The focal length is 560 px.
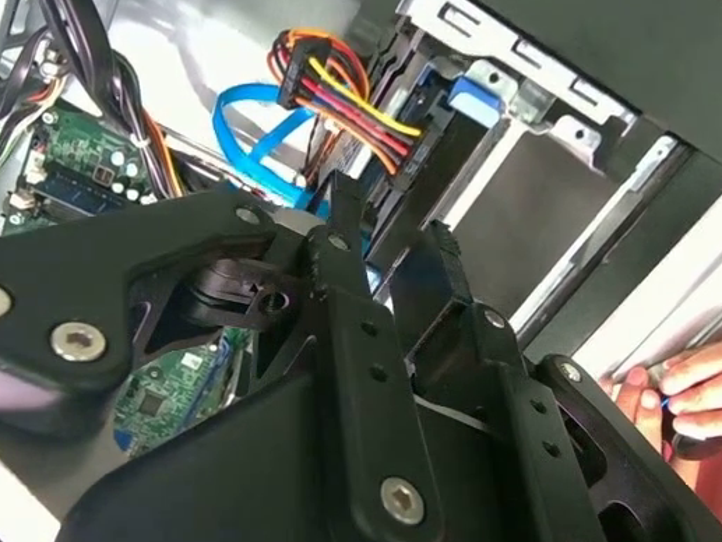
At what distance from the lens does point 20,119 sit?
30.3 cm

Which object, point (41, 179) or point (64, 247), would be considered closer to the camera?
point (64, 247)

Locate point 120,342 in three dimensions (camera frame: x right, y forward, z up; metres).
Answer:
(-0.031, 0.071, -0.009)

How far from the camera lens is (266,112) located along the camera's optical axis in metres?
0.332

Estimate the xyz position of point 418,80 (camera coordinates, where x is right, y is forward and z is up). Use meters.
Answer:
(0.019, 0.186, 0.065)

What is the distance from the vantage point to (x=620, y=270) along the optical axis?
0.192m

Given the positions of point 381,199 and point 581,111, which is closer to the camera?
point 581,111

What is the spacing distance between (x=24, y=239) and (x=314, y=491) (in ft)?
0.176

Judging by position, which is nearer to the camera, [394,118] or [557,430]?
[557,430]

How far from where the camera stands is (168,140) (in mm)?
336

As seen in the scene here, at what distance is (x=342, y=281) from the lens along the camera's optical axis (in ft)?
0.356

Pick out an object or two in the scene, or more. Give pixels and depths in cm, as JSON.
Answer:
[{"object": "blue carrier", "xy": [474, 92], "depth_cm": 17.4}]

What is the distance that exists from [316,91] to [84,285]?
0.122 m

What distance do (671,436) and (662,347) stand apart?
6.7cm

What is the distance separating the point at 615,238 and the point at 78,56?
207 mm

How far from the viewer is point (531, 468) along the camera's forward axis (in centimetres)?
8.1

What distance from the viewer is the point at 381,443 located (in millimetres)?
72

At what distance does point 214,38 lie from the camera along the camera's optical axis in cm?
31.0
